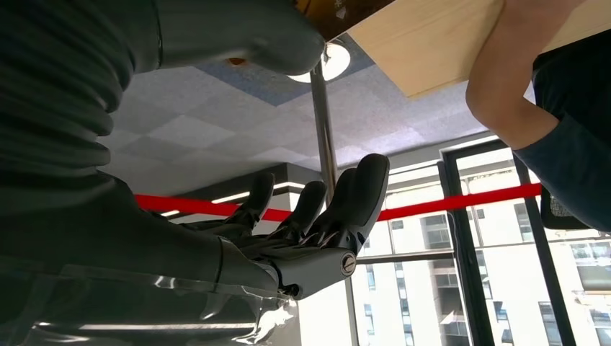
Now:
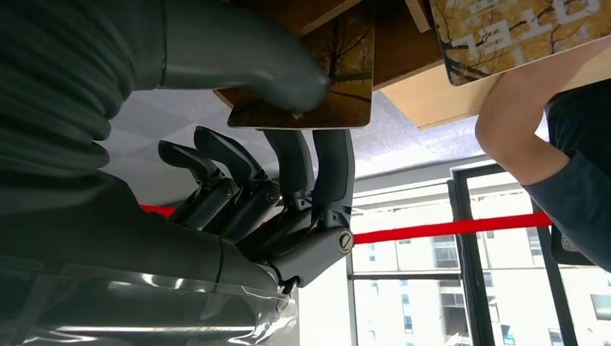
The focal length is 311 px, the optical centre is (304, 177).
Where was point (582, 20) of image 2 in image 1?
out of view
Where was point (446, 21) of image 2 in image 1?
out of view
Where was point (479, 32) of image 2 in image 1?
out of view
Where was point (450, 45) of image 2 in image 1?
out of view
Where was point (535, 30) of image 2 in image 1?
out of view
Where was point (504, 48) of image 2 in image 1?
out of view
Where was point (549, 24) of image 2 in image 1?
out of view
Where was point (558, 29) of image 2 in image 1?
out of view
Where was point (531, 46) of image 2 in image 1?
out of view
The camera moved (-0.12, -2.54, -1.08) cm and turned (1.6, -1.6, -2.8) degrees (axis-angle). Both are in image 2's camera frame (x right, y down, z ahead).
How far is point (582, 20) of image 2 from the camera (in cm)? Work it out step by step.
In image 1: out of view, so can't triangulate
Estimated depth ~ 8.0 cm
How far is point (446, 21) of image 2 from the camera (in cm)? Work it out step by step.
In image 1: out of view, so can't triangulate
Estimated depth ~ 9.7 cm
